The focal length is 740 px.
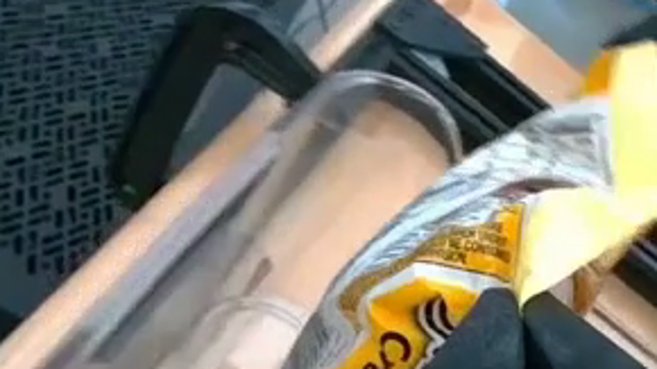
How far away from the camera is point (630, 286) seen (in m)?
0.41

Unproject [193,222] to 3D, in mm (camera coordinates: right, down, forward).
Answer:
(-44, 13, 258)

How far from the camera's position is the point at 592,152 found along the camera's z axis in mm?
134

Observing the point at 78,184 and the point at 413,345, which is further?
the point at 78,184

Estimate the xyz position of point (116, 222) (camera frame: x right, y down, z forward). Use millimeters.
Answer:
(-162, 31, 608)

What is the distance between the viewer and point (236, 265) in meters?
0.28

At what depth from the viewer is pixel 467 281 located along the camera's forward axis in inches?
4.19

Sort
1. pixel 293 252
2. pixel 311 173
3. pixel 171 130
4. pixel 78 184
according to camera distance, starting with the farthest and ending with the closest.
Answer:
pixel 78 184 > pixel 171 130 > pixel 311 173 > pixel 293 252

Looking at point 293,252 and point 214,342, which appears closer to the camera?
point 214,342

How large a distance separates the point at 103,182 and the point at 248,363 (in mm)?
398

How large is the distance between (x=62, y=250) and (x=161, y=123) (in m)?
0.25

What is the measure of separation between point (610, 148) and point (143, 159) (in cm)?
28.4

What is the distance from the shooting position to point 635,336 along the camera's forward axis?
0.38 metres

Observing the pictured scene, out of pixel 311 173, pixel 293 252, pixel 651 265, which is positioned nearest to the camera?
pixel 293 252

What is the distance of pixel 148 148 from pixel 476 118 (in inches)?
6.79

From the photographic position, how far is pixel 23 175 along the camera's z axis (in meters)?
0.60

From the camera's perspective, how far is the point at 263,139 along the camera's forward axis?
0.29 meters

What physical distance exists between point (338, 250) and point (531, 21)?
2392mm

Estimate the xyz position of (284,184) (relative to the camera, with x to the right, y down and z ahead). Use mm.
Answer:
(-17, 0, 308)

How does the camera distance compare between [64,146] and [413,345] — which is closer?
[413,345]

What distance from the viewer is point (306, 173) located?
1.071 feet

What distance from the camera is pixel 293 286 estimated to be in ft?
0.96

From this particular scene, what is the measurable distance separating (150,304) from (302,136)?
0.337 feet
